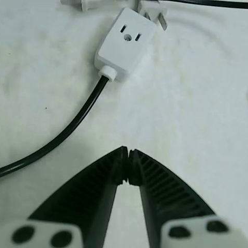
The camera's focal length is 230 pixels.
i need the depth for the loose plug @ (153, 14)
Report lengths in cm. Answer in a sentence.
The loose plug @ (153, 14) is at a depth of 18.4 centimetres.

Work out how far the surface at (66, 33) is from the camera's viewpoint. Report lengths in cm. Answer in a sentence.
From the viewpoint of this photo, the surface at (66, 33) is 17.5 centimetres away.

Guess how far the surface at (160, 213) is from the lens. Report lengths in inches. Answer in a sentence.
The range from the camera to the surface at (160, 213) is 3.3 inches.

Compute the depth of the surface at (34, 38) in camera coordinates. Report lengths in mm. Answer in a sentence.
The distance from the camera to the surface at (34, 38) is 169 millimetres.

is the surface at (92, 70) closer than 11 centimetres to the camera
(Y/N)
N

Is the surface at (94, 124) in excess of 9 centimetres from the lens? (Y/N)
Y

